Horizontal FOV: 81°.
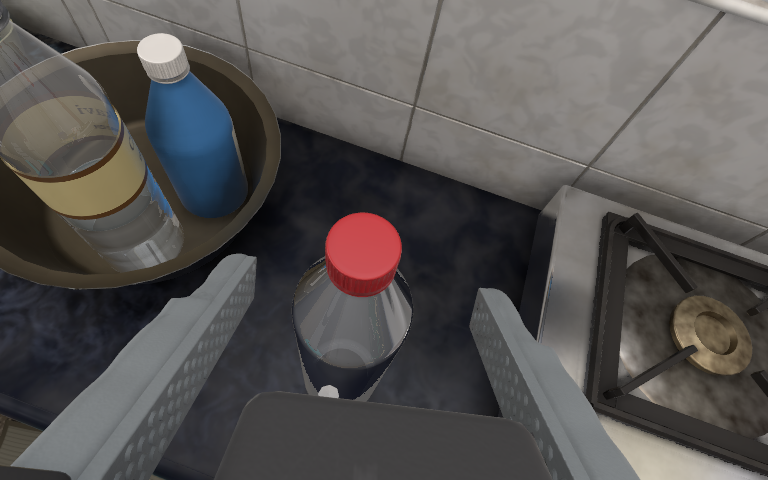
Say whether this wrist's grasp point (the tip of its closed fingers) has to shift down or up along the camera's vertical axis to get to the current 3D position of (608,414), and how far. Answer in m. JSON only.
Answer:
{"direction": "down", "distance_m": 0.124}

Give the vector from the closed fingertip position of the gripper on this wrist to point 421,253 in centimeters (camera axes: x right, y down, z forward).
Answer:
(5.0, -0.4, 35.7)

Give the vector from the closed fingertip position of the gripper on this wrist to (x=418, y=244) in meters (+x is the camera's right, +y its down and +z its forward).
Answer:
(0.047, -0.014, 0.362)

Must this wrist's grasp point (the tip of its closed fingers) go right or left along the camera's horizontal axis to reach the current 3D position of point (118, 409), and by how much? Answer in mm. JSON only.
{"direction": "left", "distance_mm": 42}

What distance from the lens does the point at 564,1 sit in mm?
354

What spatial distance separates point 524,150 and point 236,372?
1.247 ft

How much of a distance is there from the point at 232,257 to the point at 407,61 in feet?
1.16

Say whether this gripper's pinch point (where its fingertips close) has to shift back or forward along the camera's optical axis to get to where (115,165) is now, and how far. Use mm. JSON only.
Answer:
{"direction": "forward", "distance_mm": 168}

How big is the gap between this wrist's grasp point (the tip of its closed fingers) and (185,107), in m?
0.29

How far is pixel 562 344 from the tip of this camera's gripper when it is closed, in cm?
29.5

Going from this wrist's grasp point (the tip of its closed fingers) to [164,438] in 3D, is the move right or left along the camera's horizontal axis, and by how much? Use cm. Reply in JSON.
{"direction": "left", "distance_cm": 4.0}

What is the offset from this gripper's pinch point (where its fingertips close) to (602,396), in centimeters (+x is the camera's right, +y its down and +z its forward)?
(18.9, 11.1, 21.0)

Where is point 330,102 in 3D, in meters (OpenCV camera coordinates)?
(-0.063, -0.163, 0.535)

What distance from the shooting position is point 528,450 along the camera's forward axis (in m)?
0.04

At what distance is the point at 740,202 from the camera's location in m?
0.46

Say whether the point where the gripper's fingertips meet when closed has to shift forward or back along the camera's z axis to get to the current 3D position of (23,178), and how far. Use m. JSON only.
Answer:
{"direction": "forward", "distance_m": 0.148}

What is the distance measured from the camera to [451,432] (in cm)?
4.6

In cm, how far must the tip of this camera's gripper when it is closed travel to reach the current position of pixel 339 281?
3.3

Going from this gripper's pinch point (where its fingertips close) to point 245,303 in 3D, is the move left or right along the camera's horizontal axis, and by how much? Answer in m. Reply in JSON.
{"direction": "left", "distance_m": 0.040}

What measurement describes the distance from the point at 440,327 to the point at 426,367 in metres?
0.05
